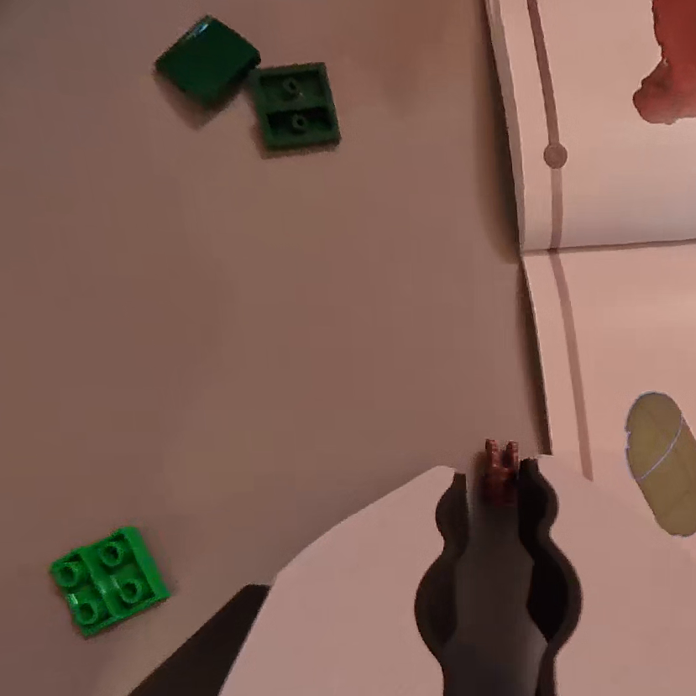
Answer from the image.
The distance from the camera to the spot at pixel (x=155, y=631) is 140 mm.
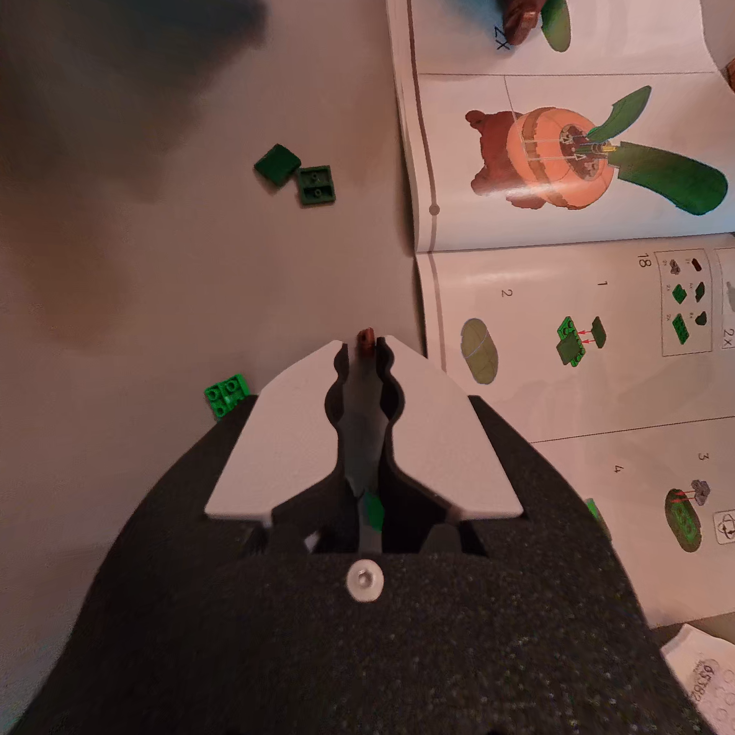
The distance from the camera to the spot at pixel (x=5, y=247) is 135 mm.
